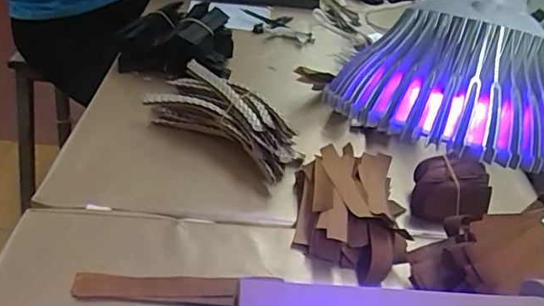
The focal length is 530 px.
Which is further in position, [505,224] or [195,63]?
[195,63]

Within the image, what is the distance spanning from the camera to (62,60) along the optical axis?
1020mm

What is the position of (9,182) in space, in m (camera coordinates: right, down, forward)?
(-0.757, 0.086, 1.513)

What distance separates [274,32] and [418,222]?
433 mm

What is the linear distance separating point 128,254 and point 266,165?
6.52 inches

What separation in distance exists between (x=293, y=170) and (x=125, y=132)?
0.20 m

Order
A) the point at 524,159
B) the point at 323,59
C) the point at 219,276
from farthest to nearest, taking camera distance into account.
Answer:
1. the point at 323,59
2. the point at 219,276
3. the point at 524,159

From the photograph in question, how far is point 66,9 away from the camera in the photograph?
3.197ft

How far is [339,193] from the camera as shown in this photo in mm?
496

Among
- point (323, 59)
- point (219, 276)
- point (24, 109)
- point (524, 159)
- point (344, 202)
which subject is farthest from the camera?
point (24, 109)

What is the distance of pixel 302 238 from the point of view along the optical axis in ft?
1.57

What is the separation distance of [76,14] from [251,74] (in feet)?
1.38

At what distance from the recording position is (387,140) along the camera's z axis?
60.6 cm

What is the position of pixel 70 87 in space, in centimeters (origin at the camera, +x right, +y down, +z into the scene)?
(-39.8, -13.0, 103.5)

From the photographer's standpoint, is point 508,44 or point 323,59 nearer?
point 508,44

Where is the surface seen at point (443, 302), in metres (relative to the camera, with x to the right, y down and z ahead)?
(0.101, 0.088, 0.310)

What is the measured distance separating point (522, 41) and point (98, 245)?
38.7 cm

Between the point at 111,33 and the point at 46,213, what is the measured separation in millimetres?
571

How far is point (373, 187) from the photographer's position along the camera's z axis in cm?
53.4

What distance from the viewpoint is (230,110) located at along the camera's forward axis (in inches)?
22.50

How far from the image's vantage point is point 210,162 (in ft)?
1.88

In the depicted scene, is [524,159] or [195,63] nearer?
[524,159]

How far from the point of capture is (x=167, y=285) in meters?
0.42
